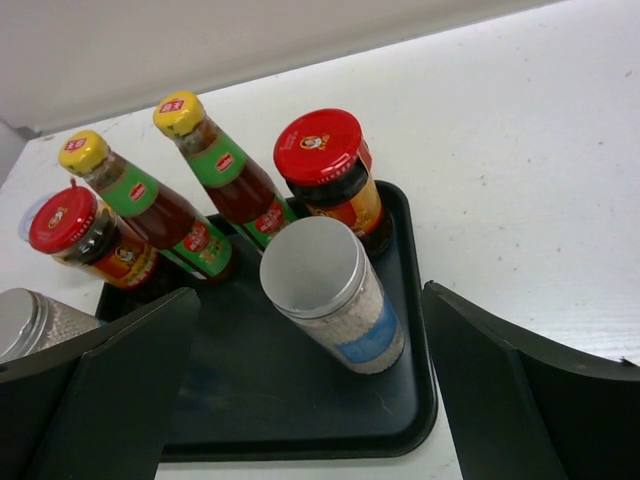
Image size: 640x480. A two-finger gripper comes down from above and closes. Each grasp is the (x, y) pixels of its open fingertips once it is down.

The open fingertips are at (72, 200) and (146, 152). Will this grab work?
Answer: Yes

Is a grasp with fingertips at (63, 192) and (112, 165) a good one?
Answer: No

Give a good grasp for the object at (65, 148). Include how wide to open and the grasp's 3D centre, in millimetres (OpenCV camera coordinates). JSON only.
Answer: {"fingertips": [[83, 203], [137, 149]], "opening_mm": 56, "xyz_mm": [-158, -51, 293]}

